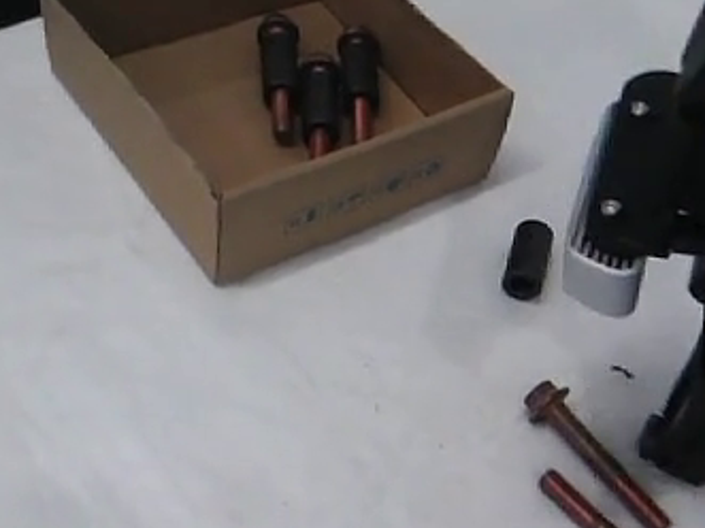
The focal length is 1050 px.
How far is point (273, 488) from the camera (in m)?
0.390
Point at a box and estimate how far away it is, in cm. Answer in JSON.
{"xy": [335, 190], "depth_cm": 42.8}
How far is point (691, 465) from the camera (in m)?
0.402
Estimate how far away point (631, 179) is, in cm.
28.0
